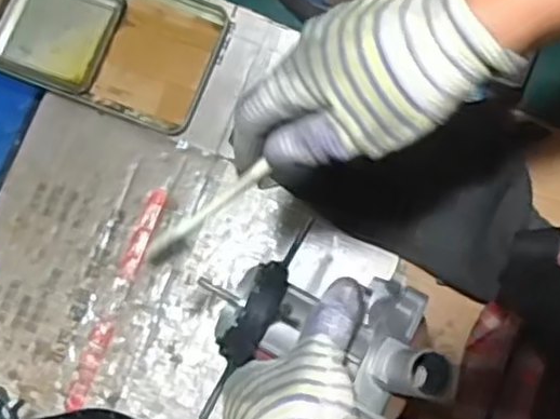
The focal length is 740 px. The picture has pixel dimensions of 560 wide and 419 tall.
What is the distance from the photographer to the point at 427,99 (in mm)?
329

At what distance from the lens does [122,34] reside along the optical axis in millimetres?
627

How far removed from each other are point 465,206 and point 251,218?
0.171 meters

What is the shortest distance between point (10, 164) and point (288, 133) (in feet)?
1.092

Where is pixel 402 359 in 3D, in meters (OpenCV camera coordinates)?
(0.062, 0.076, 0.375)

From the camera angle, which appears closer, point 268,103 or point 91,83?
point 268,103

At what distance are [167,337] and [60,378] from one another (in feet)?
0.286

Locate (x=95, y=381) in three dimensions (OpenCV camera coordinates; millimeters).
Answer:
(-140, 131, 574)

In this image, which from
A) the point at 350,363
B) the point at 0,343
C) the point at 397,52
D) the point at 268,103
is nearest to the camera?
the point at 397,52

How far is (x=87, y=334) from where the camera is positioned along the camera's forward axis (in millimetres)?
585

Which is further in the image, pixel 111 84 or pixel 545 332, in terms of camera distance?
pixel 111 84

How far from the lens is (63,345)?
1.919 ft

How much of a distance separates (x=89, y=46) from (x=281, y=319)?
0.329 m

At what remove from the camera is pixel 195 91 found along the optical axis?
61.6 centimetres

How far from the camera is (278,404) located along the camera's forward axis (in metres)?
0.372

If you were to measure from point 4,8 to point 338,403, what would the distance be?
17.86 inches

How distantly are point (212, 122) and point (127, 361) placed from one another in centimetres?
20.3

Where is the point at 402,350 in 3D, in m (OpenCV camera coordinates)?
(0.063, 0.072, 0.377)

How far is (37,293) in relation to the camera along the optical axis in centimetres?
59.3

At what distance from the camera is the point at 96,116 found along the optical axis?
62.0 centimetres

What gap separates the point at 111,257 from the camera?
59.7 centimetres

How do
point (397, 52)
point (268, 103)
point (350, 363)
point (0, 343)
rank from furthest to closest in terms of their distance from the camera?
point (0, 343)
point (350, 363)
point (268, 103)
point (397, 52)
